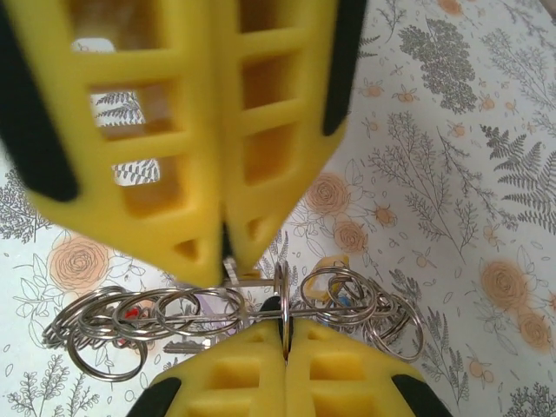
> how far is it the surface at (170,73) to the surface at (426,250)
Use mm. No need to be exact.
about 288 mm
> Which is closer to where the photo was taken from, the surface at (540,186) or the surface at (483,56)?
the surface at (540,186)
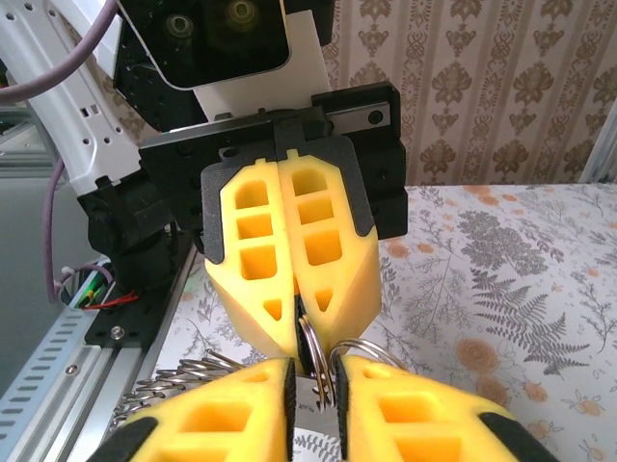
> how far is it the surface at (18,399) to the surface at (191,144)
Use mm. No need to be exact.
about 358 mm
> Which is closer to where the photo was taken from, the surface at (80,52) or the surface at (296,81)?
the surface at (296,81)
